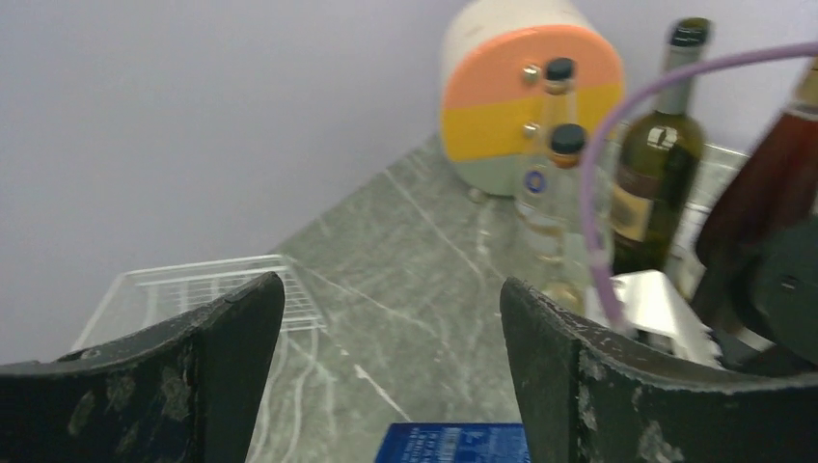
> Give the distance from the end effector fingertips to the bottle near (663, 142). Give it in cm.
33.1
